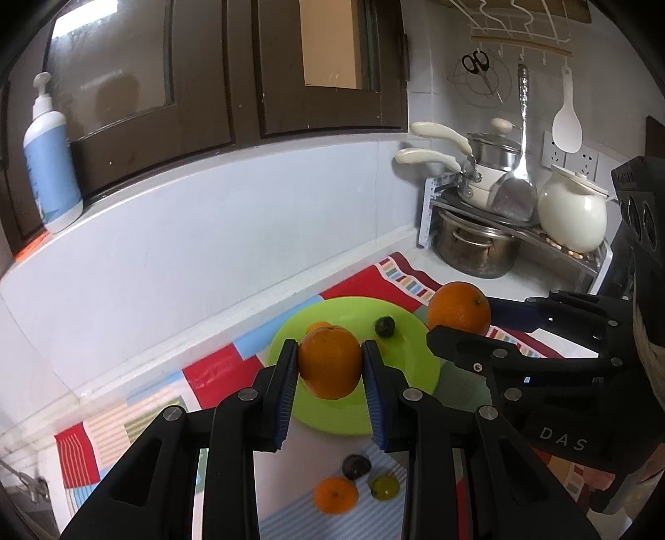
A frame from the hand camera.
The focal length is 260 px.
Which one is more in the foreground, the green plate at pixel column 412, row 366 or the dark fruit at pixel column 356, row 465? dark fruit
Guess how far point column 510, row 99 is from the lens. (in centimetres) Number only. 31.5
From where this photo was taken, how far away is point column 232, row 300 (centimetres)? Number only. 33.2
